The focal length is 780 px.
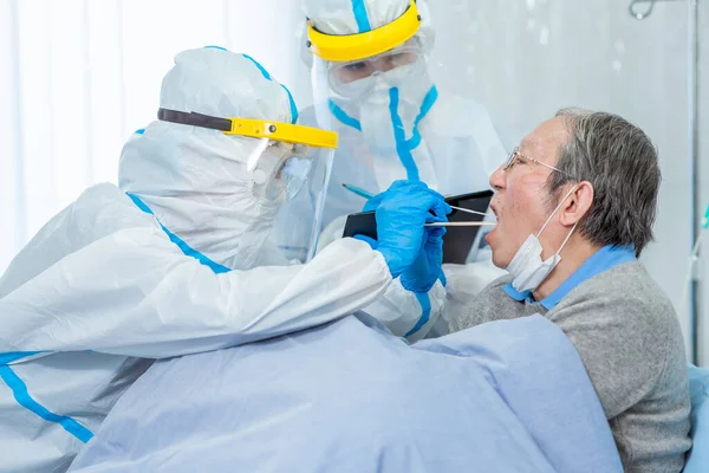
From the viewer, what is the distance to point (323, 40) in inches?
77.4

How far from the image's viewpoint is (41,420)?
138cm

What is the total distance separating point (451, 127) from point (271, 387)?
1.11 m

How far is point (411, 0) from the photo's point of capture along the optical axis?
201cm

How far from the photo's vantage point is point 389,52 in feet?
6.58

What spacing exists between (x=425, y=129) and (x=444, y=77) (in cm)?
76

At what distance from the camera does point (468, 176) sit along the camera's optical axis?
6.90ft

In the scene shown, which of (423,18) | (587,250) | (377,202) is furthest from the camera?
(423,18)

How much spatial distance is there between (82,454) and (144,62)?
1724mm

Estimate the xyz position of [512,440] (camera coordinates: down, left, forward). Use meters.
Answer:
(0.30, -0.23, 1.15)

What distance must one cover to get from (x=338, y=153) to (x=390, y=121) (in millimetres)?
180

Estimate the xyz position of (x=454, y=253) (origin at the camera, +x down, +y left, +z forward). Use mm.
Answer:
(43, -248, 1943)

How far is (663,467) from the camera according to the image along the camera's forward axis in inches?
50.3

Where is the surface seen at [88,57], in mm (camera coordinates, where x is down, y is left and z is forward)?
(-604, 898, 2639)

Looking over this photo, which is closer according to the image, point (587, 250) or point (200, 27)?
point (587, 250)

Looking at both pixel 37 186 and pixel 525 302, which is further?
pixel 37 186

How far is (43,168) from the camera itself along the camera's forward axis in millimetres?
2629

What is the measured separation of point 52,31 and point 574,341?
2.09 meters

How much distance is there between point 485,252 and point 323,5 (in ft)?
2.46

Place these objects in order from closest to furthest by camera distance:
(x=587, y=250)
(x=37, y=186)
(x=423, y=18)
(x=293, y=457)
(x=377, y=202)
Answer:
(x=293, y=457)
(x=587, y=250)
(x=377, y=202)
(x=423, y=18)
(x=37, y=186)

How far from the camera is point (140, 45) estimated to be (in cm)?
269

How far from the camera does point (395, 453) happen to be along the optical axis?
1.10 metres

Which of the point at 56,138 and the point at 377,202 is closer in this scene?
the point at 377,202
